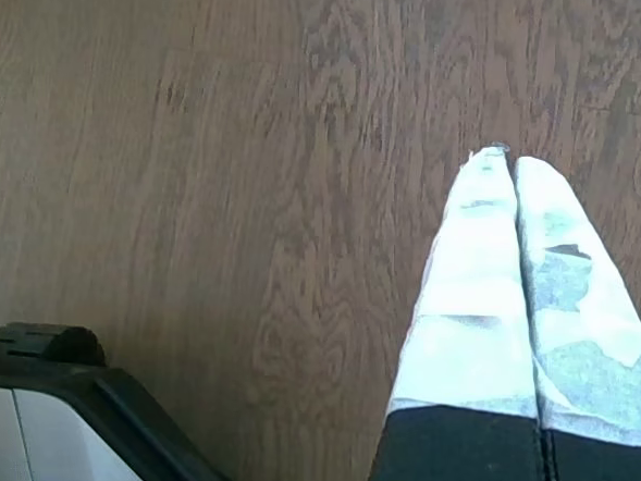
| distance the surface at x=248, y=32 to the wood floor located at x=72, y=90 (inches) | 7.0 |
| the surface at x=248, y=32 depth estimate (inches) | 27.2 |
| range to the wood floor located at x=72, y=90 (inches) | 28.3 |
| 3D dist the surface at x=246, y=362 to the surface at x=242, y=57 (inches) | 11.5 |
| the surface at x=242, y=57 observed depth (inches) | 27.2 |
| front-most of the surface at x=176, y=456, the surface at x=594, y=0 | surface at x=176, y=456 |
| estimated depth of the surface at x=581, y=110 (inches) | 25.0 |
